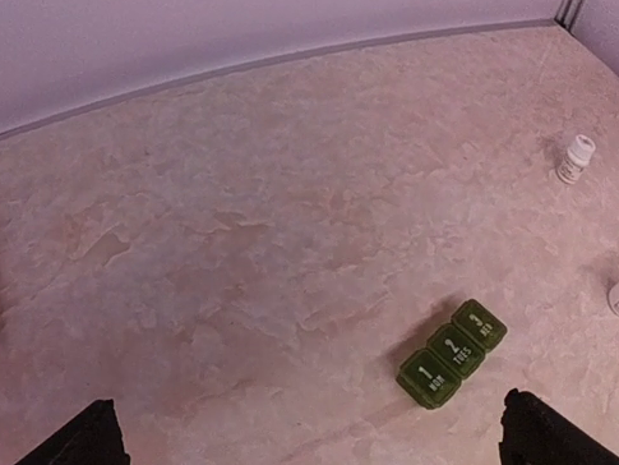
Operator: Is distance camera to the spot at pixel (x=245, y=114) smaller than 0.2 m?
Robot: No
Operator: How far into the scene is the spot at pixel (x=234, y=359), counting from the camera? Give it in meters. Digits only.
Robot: 0.323
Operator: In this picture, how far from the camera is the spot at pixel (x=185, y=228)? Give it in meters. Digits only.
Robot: 0.383
